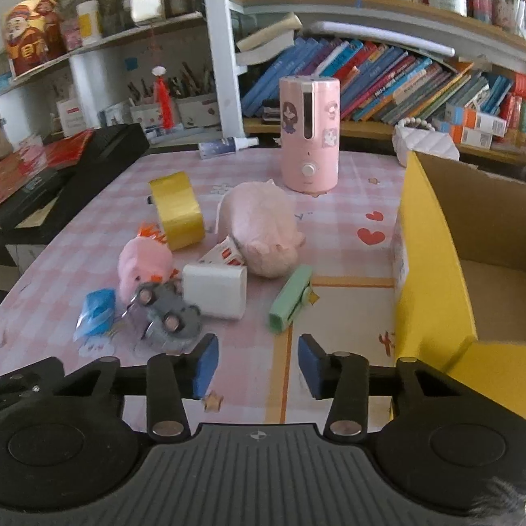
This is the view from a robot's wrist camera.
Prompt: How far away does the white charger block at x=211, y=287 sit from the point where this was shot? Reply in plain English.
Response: Maybe 24.7cm.

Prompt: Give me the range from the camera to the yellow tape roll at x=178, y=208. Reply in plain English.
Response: The yellow tape roll at x=178, y=208 sits about 29.3cm away.

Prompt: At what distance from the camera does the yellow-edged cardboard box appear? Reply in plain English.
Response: Roughly 27.6cm.

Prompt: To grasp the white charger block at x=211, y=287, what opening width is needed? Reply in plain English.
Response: About 5.3cm, judging by the image.

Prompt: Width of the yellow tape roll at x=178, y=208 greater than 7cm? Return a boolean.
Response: false

